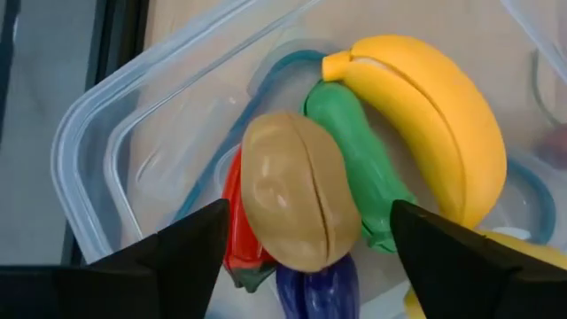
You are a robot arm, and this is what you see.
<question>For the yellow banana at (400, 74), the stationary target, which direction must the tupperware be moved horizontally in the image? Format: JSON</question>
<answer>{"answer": "right"}</answer>
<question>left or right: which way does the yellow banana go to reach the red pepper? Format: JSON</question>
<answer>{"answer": "left"}</answer>
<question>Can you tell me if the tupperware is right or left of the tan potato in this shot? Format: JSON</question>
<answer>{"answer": "left"}</answer>
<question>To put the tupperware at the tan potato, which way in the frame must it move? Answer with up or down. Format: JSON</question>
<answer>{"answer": "down"}</answer>
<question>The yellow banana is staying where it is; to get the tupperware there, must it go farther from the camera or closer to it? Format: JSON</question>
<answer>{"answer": "closer"}</answer>
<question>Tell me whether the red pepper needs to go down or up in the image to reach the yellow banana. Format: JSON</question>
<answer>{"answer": "up"}</answer>
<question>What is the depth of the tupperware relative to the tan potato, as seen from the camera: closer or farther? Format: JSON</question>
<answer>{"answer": "farther"}</answer>
